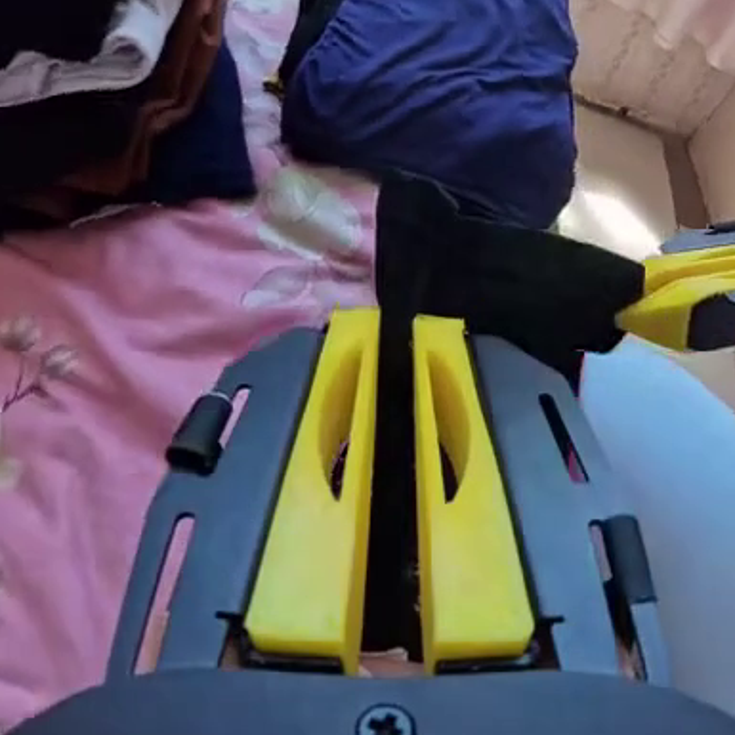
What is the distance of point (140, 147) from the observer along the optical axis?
0.353 meters

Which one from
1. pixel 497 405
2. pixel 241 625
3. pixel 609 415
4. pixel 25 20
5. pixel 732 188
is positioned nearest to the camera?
pixel 241 625

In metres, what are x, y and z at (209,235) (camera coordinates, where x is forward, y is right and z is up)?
(0.385, -0.120, 0.096)

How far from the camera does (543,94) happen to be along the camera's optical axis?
17.84 inches

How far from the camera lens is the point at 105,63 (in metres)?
0.286

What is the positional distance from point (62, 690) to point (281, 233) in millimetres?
341

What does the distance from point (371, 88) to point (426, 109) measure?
0.050 m

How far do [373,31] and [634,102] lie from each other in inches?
56.79

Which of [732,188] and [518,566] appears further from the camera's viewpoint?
[732,188]

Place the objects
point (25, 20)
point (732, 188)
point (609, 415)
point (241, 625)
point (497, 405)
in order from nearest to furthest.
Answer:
point (241, 625), point (497, 405), point (25, 20), point (609, 415), point (732, 188)

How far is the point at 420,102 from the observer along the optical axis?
41.3cm

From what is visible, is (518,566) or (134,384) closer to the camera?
(518,566)

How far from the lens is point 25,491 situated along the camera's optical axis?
0.946 feet

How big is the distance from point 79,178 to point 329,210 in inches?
7.57

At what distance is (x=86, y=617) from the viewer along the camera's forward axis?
271 millimetres

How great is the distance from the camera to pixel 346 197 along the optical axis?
0.423 metres

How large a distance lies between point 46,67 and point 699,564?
0.535m

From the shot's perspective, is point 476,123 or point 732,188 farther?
point 732,188

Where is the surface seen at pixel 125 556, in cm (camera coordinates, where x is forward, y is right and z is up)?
(28.8, -14.1, -11.1)

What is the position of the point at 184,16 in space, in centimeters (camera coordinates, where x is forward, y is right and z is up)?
(34.2, -14.5, 26.3)

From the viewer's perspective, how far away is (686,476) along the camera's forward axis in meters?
0.337

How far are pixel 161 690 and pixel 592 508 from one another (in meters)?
0.064

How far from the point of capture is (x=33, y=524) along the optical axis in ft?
0.927
